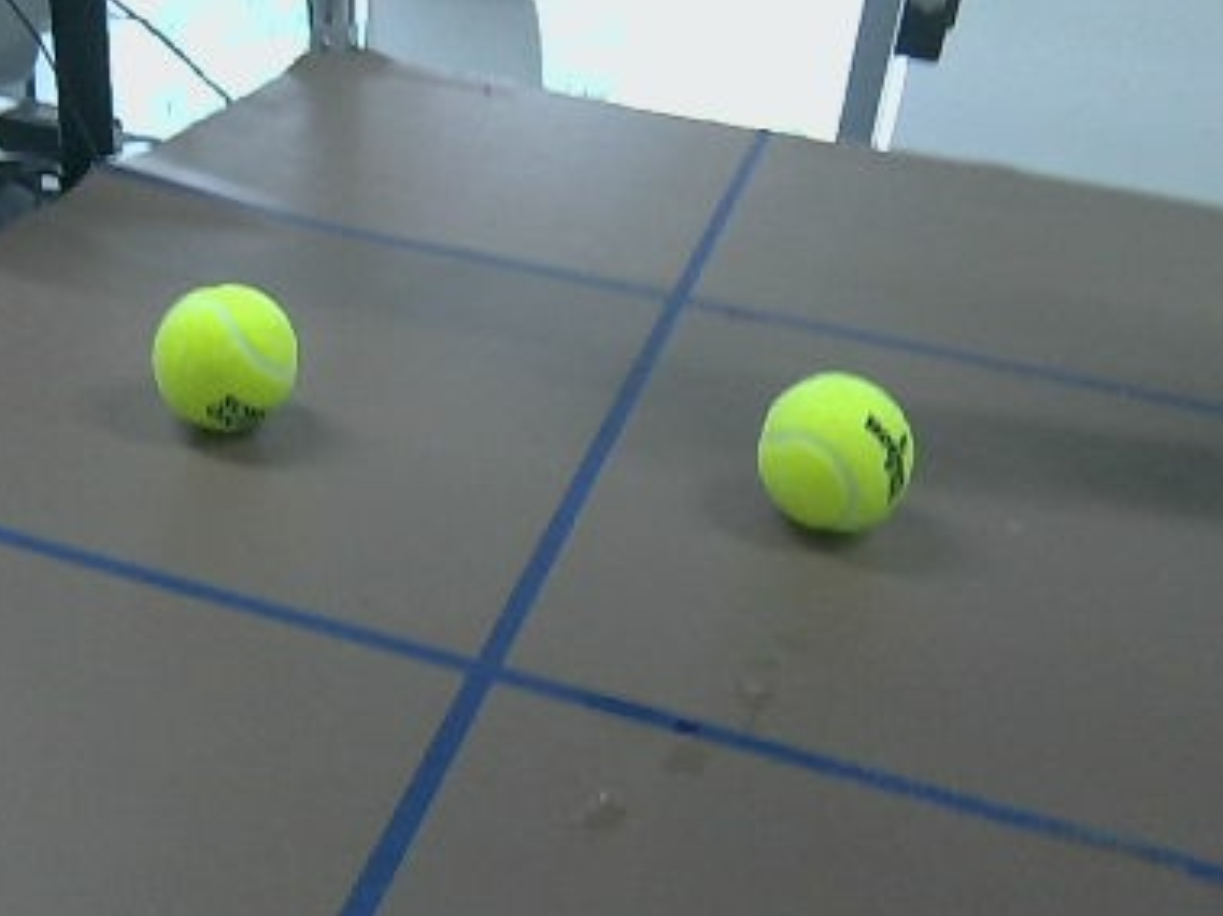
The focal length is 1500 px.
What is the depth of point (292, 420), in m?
0.772
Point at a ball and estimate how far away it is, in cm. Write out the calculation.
Pixel: (227, 353)
Edge pixels: (225, 285), (225, 433)
Span in pixels = 433 - 285 = 148 px
True span ≈ 7.4 cm
Distance = focal length * true span / span in pixels = 1500 * 7.4 / 148 = 75.0 cm
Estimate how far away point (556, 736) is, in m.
0.592
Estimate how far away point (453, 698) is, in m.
0.607
